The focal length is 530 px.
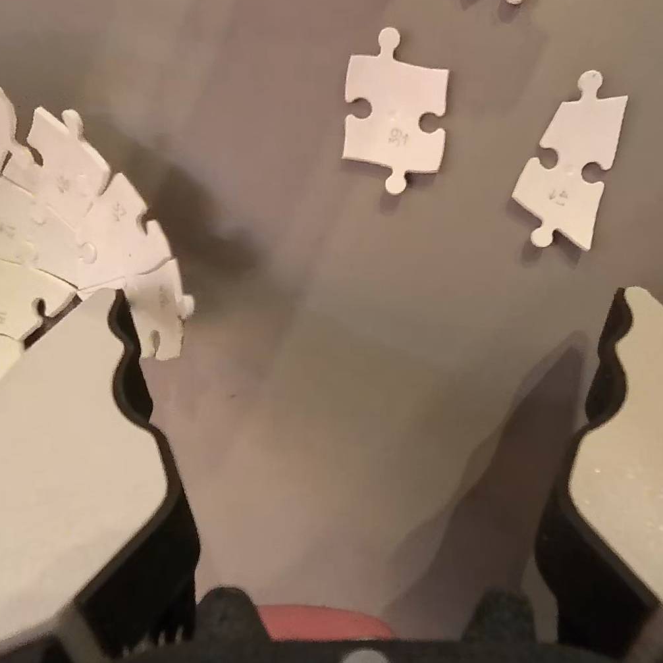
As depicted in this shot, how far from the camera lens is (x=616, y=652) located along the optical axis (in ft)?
0.208

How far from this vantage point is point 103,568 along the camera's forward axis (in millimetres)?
65

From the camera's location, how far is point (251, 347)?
6.32 inches

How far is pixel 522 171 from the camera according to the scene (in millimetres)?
142

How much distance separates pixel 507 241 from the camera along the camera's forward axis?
14.6 cm

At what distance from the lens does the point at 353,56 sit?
5.51 inches

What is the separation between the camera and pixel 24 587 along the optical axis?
6.4cm

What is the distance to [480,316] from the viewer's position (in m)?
0.150

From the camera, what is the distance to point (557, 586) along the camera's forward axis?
0.072 m
